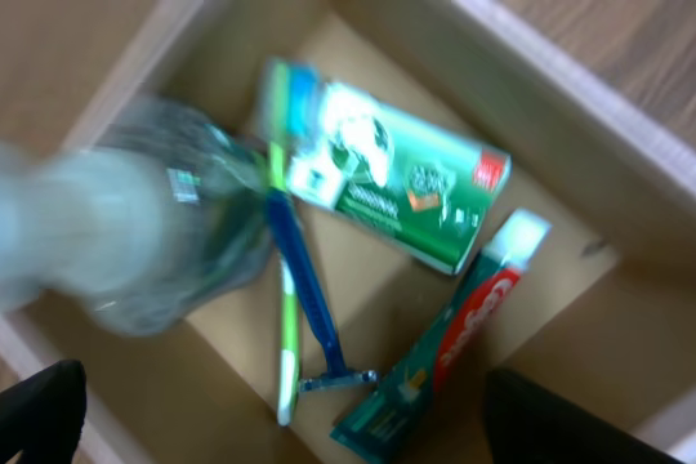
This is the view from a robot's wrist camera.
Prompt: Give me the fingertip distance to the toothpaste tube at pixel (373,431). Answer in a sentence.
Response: The distance separating the toothpaste tube at pixel (373,431) from the fingertips is 148 mm.

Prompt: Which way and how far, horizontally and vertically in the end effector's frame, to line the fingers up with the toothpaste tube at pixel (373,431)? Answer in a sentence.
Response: The alignment correction needed for the toothpaste tube at pixel (373,431) in the tool frame is 46 mm to the right and 116 mm down.

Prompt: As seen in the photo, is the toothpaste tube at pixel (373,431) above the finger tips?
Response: No.

